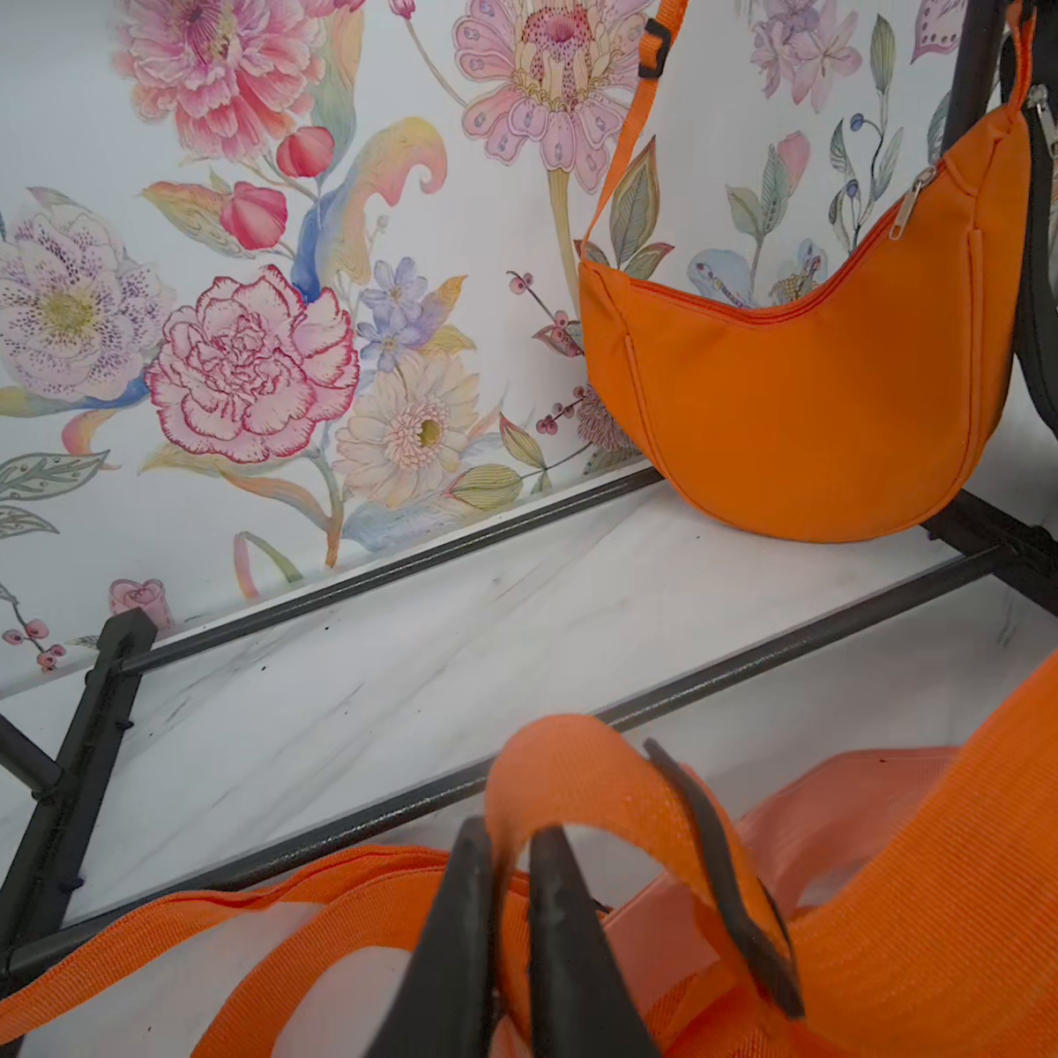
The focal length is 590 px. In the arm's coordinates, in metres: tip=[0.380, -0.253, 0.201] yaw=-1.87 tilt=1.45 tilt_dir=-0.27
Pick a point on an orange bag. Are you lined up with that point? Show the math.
Orange bag: at (871, 368)
Where the gripper would land if lowered vertically: below the image
Error right in the image ≈ 0.200 m
Error up in the image ≈ 0.284 m
Image right, in the arm's axes = (cos(yaw), sin(yaw)) = (cos(-1.87), sin(-1.87)) = (-0.295, -0.956)
Image up, in the arm's axes = (-sin(yaw), cos(yaw)) = (0.956, -0.295)
Move = error right × image right + error up × image up = 0.200 × (-0.295, -0.956) + 0.284 × (0.956, -0.295) = (0.213, -0.275) m
New position = tip + move = (0.380, -0.253) + (0.213, -0.275) = (0.593, -0.528) m
Distance to move = √(0.213² + (-0.275)²) = 0.348 m
Lined up (within 0.02 m)? 0.348 ≥ 0.02, so no
